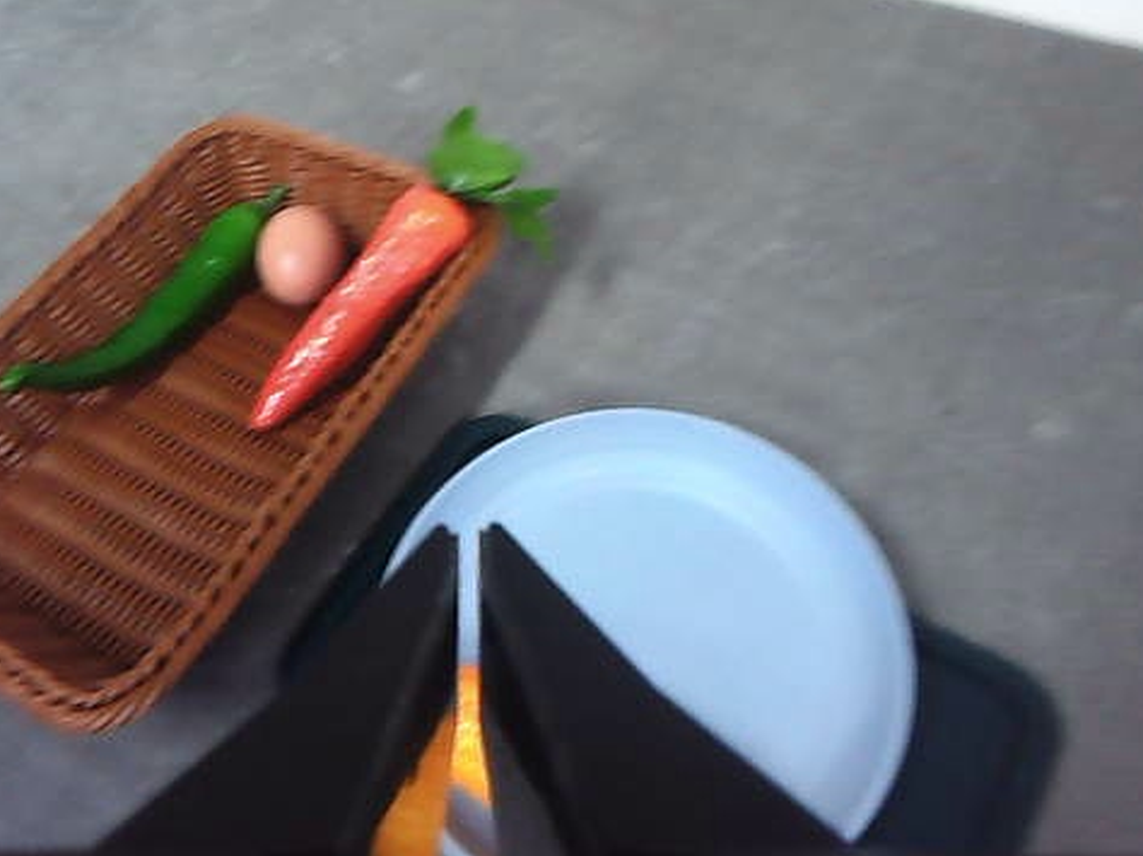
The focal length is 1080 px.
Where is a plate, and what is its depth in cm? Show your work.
Pixel: (714, 558)
Edges: (490, 451), (913, 703)
Span in pixels = sqrt((913 - 490)^2 + (703 - 451)^2) = 492 px
Actual span: about 18.7 cm
Distance = focal length * actual span / span in pixels = 1080 * 18.7 / 492 = 41.0 cm
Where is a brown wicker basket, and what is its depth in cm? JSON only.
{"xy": [71, 541], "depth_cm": 49.5}
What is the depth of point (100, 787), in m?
0.432
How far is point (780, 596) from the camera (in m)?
0.438
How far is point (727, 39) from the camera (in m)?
0.690
